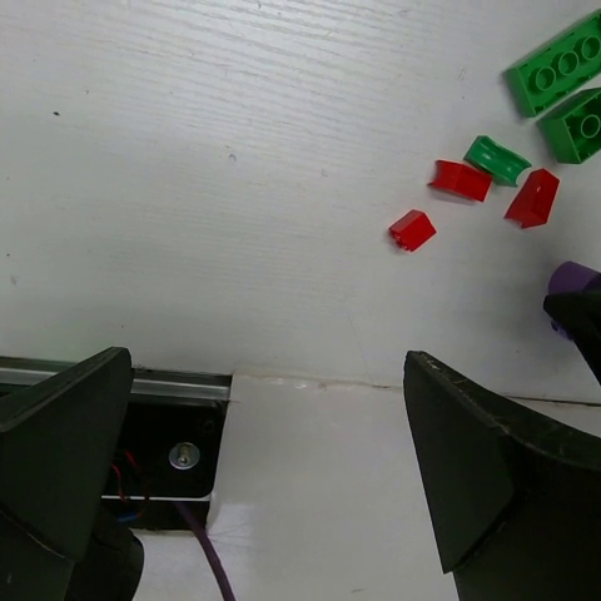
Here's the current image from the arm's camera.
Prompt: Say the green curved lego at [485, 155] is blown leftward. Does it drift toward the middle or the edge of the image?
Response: The middle

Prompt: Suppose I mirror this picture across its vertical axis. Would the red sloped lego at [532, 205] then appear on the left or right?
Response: Left

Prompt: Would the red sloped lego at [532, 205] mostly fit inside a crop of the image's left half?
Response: No

